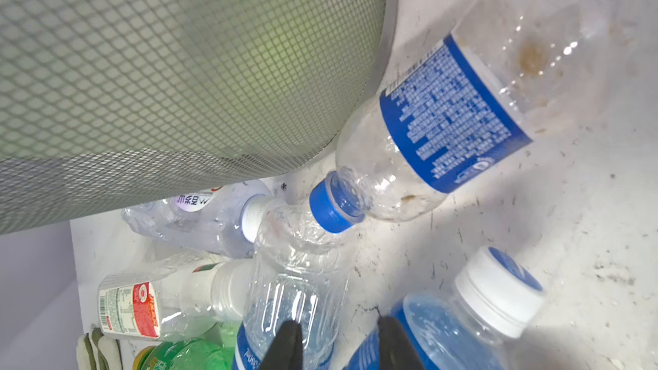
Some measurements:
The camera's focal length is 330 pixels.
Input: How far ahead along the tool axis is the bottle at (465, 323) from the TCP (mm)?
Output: 30 millimeters along the approach axis.
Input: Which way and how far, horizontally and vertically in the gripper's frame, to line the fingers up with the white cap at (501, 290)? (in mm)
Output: The gripper should go 67 millimeters to the right and 20 millimeters down.
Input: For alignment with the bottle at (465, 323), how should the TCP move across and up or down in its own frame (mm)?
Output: The alignment correction needed for the bottle at (465, 323) in the gripper frame is 55 millimeters to the right and 37 millimeters down.
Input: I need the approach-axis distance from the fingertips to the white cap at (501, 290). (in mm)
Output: 31 millimeters in the pointing direction.
